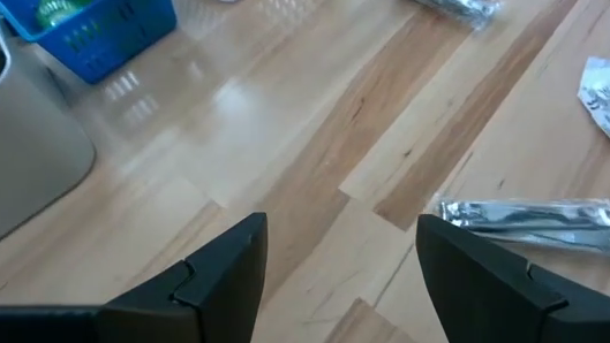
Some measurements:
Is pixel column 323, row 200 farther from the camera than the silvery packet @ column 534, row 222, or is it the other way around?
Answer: pixel column 323, row 200
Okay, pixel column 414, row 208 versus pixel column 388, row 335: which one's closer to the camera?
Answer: pixel column 388, row 335
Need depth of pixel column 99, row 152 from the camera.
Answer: approx. 10.0 in
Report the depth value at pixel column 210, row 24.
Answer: approx. 12.3 in
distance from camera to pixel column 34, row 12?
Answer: approx. 13.3 in
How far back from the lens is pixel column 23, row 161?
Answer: approx. 8.3 in
